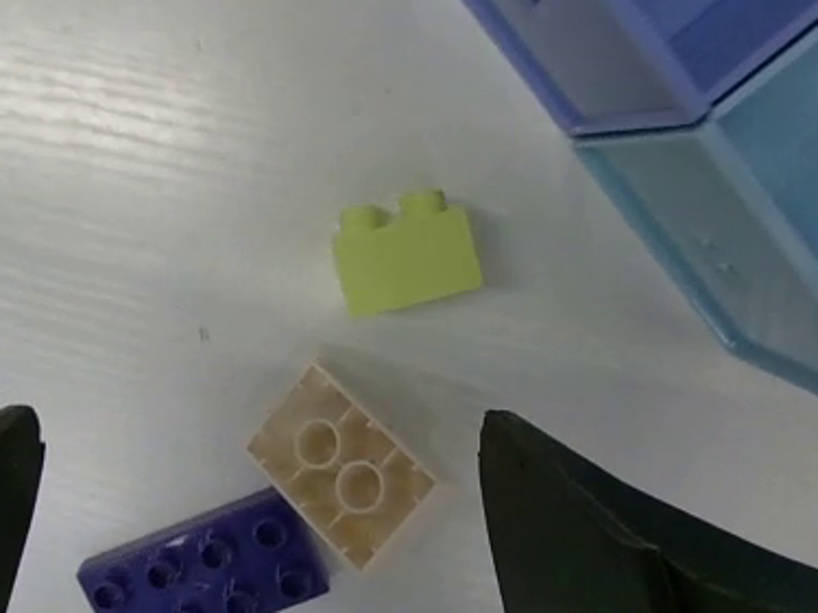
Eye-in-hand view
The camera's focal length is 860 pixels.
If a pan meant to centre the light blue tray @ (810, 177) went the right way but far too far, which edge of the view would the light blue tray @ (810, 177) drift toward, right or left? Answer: left
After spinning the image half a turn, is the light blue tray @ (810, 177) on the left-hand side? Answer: yes
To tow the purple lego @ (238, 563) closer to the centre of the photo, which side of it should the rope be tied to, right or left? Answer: right
